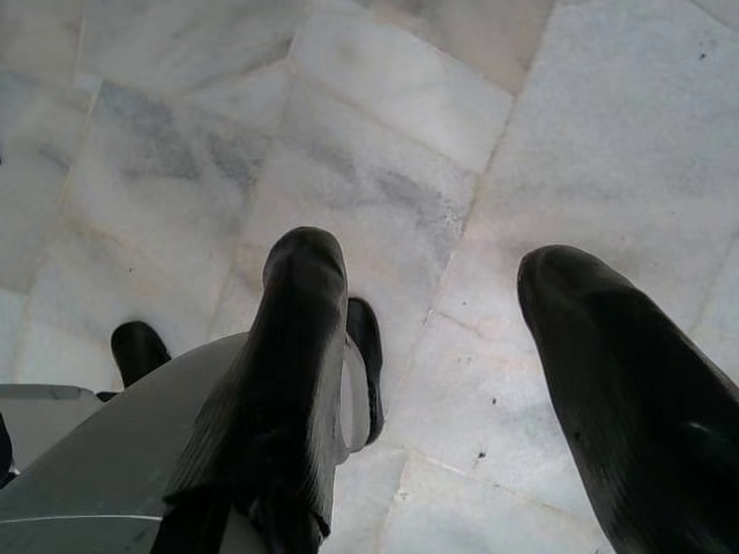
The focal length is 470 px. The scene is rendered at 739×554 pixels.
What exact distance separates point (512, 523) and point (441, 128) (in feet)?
1.745

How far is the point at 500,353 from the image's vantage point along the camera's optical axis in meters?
0.616

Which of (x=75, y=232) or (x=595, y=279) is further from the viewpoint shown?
(x=75, y=232)

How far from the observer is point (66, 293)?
2.195 feet

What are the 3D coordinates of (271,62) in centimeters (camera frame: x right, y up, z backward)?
(-13.4, 28.8, -63.3)

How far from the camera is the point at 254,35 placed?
2.082 feet

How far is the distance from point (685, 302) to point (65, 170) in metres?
0.870

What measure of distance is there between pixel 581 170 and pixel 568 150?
0.100 feet

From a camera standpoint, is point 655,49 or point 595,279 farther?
point 655,49

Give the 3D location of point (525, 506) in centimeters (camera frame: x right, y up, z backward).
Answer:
(20.7, -30.7, -61.8)

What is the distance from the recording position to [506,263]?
2.010 feet

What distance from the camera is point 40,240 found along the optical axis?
0.673 metres

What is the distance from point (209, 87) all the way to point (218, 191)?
0.475ft

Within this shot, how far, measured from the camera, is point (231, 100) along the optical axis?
25.19 inches

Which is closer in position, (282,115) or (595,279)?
(595,279)

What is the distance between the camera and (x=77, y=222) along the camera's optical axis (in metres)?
0.667

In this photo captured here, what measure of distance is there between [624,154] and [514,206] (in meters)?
0.155

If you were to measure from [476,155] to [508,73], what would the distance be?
11.4 cm

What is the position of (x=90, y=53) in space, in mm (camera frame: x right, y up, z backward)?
(-398, 315, -661)

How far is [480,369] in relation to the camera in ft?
2.028

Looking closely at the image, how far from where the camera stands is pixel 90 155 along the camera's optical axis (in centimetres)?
66.3
